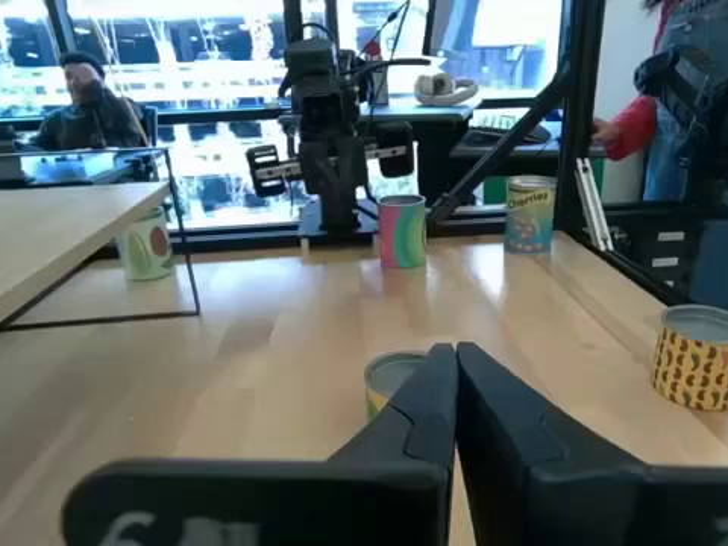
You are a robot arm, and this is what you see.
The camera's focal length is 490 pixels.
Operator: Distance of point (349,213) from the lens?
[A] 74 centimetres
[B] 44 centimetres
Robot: A
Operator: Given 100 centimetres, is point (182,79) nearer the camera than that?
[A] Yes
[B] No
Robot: B
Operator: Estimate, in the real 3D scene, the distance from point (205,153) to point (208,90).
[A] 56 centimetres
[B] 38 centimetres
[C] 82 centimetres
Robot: A
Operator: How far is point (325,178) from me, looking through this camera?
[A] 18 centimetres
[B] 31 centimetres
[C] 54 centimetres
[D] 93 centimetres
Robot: C
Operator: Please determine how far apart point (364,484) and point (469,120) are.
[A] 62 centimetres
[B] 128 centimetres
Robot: B
